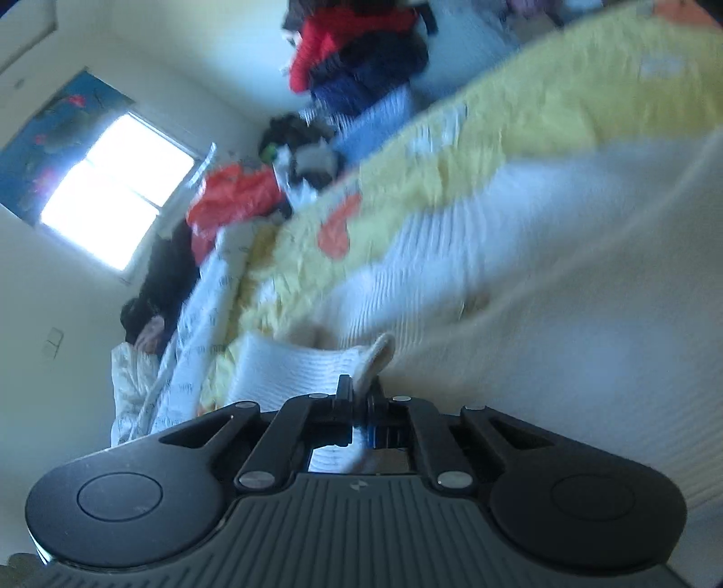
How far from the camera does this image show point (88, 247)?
1.662 meters

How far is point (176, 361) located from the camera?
64.8 cm

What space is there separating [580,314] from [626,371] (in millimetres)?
43

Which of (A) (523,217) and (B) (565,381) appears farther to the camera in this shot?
(A) (523,217)

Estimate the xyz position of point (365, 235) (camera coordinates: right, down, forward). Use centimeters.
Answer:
(1.0, -7.8, 38.3)

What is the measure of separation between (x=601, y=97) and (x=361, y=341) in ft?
1.005

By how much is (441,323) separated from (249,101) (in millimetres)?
2795

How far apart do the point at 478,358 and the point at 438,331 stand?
0.049m

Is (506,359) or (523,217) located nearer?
(506,359)

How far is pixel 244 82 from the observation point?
2.118m

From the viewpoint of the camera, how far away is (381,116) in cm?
58.7

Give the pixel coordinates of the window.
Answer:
(113, 190)

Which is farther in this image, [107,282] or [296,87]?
[107,282]

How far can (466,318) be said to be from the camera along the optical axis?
219mm

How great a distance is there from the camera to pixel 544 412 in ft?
0.473

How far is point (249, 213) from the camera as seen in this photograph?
806 millimetres

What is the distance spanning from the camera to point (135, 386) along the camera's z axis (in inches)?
28.44

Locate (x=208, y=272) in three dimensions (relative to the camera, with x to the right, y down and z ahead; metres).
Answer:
(-0.308, -0.063, 0.649)
